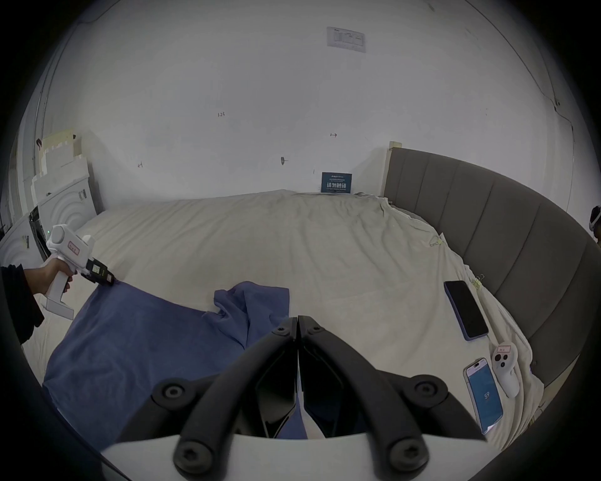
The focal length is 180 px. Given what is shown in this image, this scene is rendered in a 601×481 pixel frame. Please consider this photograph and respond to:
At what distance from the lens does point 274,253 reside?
44.7cm

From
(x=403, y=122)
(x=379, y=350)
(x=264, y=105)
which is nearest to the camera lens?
(x=379, y=350)

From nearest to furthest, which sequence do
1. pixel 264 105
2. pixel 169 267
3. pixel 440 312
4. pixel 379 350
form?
pixel 379 350, pixel 440 312, pixel 169 267, pixel 264 105

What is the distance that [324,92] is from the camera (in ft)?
2.36

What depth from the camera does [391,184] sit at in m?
0.82

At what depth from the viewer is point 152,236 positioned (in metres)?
0.50

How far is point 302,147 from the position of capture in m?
0.87

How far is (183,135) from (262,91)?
513mm

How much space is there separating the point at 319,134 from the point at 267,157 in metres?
0.30

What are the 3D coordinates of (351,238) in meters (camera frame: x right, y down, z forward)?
(0.151, -0.006, 0.511)

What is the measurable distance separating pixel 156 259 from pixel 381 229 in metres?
0.71

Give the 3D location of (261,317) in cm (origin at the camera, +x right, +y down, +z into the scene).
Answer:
(-6.6, 12.7, 27.5)

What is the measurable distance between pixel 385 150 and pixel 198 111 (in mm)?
1099

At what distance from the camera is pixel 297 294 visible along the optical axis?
1.112 feet

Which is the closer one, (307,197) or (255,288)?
(255,288)

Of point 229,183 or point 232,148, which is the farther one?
point 229,183

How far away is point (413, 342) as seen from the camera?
23.4 cm

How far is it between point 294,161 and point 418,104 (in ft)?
2.91

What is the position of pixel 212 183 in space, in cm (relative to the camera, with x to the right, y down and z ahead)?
(-51.9, -33.7, 93.1)

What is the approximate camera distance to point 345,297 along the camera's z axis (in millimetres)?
331

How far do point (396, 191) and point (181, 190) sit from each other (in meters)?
1.23

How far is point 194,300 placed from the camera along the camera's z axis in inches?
12.01
